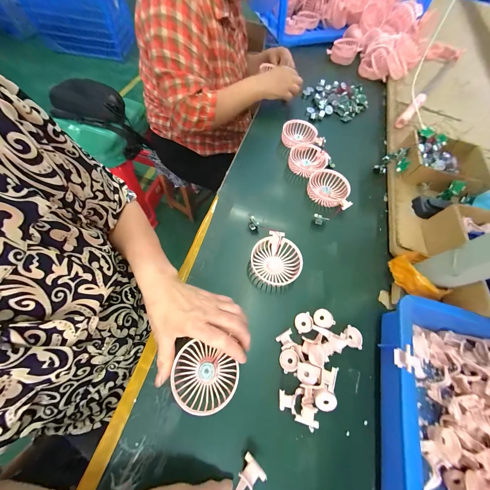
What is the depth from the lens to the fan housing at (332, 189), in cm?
47.3
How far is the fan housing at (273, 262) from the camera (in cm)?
38.1
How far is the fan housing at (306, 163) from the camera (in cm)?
50.4
